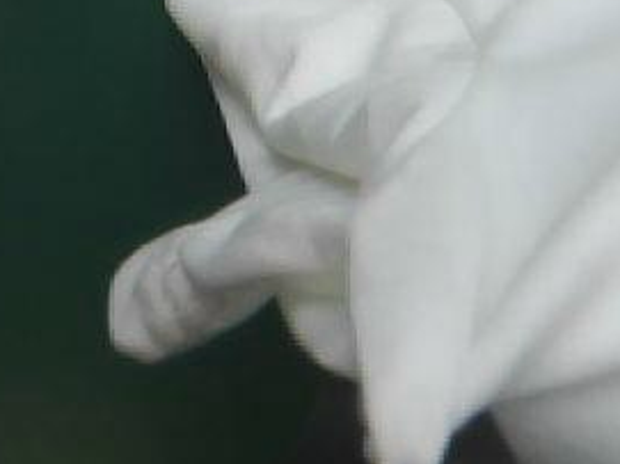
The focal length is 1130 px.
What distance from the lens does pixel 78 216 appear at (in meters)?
0.322

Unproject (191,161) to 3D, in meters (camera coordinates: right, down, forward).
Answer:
(-0.033, -0.020, 0.319)

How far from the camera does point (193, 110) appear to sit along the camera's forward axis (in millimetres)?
320

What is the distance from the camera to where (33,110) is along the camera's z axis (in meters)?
0.326

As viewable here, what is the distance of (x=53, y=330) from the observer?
321 mm

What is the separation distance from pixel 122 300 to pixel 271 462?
0.060 meters

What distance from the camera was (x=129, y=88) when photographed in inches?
12.71

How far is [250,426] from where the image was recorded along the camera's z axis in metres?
0.311

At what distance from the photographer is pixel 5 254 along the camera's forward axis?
0.324m

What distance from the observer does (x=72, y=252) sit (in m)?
0.321

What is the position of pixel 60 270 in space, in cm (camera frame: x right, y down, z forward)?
(-6.9, 1.0, 32.2)

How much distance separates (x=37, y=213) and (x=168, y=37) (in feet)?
0.201

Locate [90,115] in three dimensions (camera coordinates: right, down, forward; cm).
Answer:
(-6.2, -3.3, 32.4)

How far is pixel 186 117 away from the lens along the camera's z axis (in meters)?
0.320
